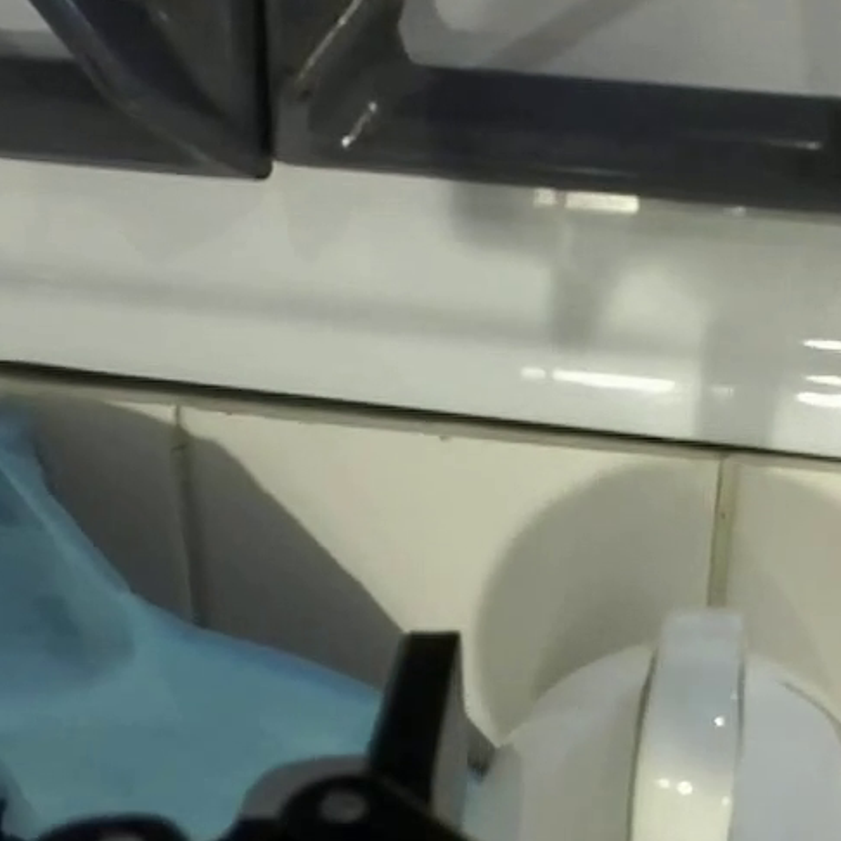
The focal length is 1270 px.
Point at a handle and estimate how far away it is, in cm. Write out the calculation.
Pixel: (689, 748)
Opposite edges: (638, 730), (741, 744)
Size in the image = √((741 − 638)² + (744 − 730)²) = 104 px
Physical size ≈ 1.3 cm
Distance from the camera = focal length × physical size ÷ size in the image = 1270 × 1.3 ÷ 104 = 15.9 cm
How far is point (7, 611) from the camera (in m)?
0.235
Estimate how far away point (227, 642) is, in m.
0.232
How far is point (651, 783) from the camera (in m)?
0.163
